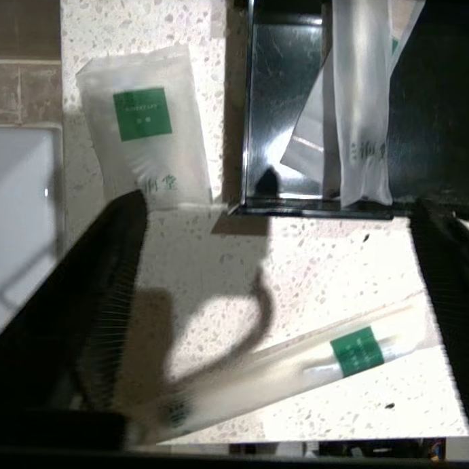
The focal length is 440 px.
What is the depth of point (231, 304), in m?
0.29
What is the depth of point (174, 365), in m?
0.29
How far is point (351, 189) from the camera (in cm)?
24.9
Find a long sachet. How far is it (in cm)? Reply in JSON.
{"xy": [345, 353], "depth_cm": 28.2}
